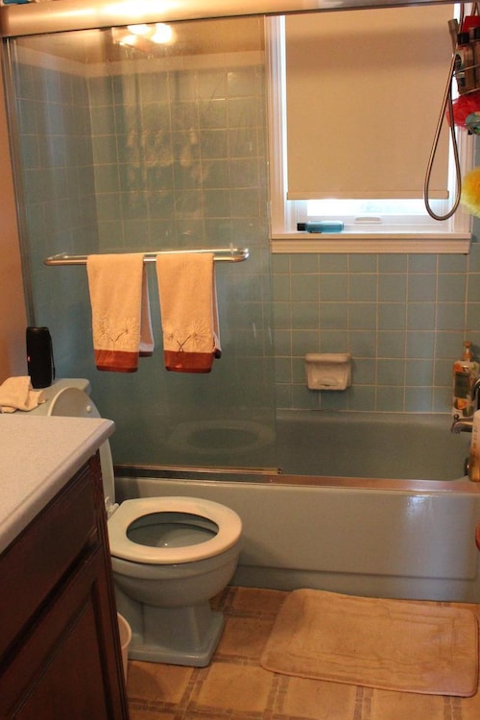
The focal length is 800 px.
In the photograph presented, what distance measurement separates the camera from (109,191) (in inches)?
101

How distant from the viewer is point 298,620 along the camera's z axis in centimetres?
246

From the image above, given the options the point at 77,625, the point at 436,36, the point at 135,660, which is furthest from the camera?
the point at 436,36

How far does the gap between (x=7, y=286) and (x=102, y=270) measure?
0.96ft

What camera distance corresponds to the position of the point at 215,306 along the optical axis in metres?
2.46

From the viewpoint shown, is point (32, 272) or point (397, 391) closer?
point (32, 272)

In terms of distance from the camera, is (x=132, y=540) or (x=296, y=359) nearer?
(x=132, y=540)

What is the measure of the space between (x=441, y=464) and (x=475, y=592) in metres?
0.53

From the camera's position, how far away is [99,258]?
2515 mm

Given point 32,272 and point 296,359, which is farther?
point 296,359

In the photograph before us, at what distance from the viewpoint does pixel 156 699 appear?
2.15 metres

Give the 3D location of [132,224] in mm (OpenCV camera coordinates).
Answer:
(-339, -429, 2557)

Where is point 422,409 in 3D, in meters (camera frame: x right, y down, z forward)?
(0.73, 0.20, 3.22)

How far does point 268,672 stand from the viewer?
2245 millimetres

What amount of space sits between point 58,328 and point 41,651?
146cm

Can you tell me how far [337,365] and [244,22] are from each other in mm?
1356

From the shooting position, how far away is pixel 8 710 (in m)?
1.23

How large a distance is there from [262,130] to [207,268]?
45cm

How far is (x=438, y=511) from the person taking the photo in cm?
246

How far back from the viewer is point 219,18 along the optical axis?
2.37m

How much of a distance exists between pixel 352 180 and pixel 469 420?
1.01 m

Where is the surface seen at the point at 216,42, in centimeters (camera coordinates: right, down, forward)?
(-7, -94, 241)

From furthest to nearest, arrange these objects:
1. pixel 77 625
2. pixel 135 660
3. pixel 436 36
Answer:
pixel 436 36 → pixel 135 660 → pixel 77 625
